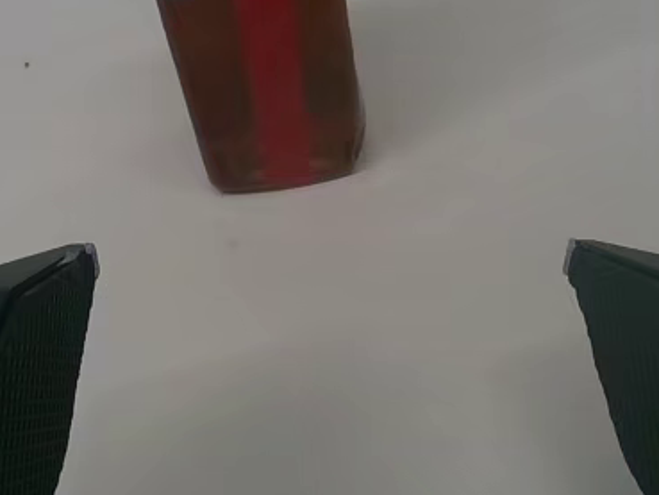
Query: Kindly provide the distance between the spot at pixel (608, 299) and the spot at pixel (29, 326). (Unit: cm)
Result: Straight line: 7.2 centimetres.
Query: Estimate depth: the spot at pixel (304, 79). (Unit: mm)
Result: 165 millimetres or so.
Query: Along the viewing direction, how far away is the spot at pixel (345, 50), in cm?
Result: Roughly 16.6 centimetres from the viewpoint.
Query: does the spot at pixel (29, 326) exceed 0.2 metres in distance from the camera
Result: No.
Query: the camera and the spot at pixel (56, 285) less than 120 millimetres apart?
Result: Yes.
